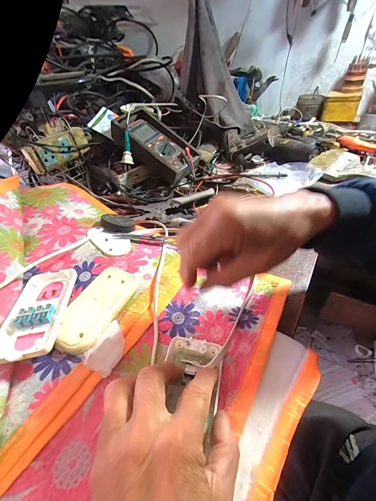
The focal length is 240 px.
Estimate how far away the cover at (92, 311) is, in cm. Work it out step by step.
Edges: (126, 271), (60, 351)
Real span ≈ 12.8 cm
Apparent span = √((126 - 60)² + (351 - 271)²) = 104 px
Distance = focal length · real span / apparent span = 240 · 12.8 / 104 = 29.5 cm
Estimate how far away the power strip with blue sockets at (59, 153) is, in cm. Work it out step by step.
Edges: (28, 164), (86, 136)
Real span ≈ 13.9 cm
Apparent span = √((86 - 28)² + (164 - 136)²) = 64 px
Distance = focal length · real span / apparent span = 240 · 13.9 / 64 = 52.1 cm
